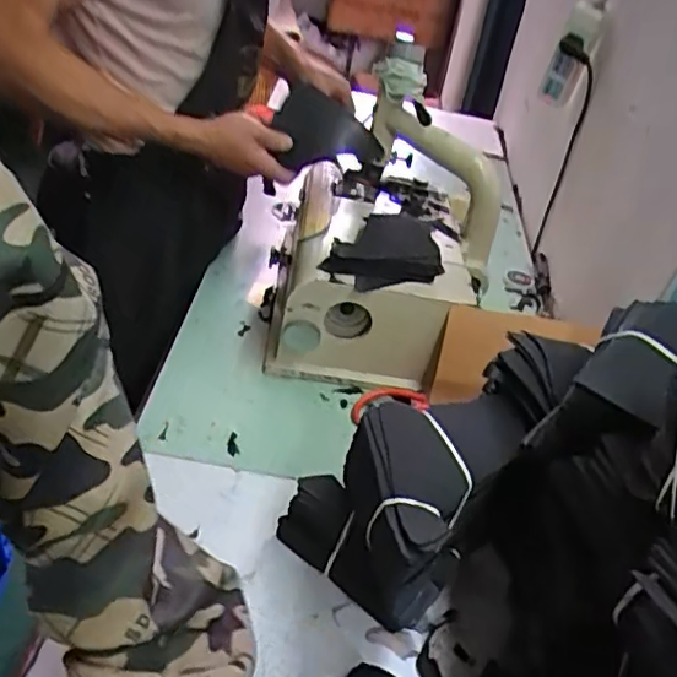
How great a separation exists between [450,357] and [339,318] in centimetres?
13.9

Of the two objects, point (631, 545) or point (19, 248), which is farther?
point (631, 545)

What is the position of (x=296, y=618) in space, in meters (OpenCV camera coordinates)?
(-0.038, 0.250, 0.626)

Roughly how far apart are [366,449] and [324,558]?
13.1 centimetres

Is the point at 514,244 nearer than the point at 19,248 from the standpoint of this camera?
No

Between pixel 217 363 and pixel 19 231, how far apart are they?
55.3cm

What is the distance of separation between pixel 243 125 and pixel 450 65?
1.43 m

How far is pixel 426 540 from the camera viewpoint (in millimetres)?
503

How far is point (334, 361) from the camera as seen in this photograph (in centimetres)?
86.1

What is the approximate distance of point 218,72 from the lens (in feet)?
2.77

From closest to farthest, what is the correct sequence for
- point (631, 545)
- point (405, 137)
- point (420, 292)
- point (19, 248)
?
point (19, 248)
point (631, 545)
point (420, 292)
point (405, 137)

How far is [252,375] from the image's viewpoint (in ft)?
2.75

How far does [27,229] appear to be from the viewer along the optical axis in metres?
0.32

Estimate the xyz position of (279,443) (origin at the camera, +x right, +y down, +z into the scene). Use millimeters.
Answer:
(-66, 117, 783)

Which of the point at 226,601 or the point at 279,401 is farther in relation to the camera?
the point at 279,401

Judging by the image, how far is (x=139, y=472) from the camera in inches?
16.70

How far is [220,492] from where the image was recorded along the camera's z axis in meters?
0.71

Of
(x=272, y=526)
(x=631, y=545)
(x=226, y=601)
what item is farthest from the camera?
(x=272, y=526)

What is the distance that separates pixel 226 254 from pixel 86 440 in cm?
65.3

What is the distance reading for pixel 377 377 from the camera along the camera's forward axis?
865mm

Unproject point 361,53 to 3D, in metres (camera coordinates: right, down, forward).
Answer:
(0.070, -0.885, 2.174)

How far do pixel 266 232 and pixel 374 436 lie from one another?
0.61 m

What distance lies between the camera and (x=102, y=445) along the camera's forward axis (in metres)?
0.40
